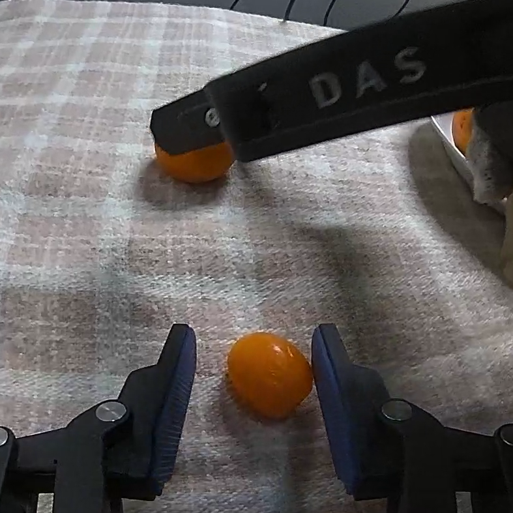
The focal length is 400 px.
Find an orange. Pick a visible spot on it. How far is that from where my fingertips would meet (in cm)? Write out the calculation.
Where the fingertips would meet: at (253, 336), depth ≈ 13.1 cm
Orange: at (270, 377), depth ≈ 11.4 cm
Ahead = object depth - fingertip depth = 11.4 - 13.1 = -1.7 cm
Right of the fingertips ≈ 0.5 cm
Down from the fingertips ≈ 0.8 cm
Straight-line distance = sqrt(ahead^2 + right^2 + down^2) = sqrt((-1.7)^2 + 0.5^2 + 0.8^2) = 1.9 cm
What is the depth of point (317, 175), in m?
0.205
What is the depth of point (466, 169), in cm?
19.7
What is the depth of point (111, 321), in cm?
13.0
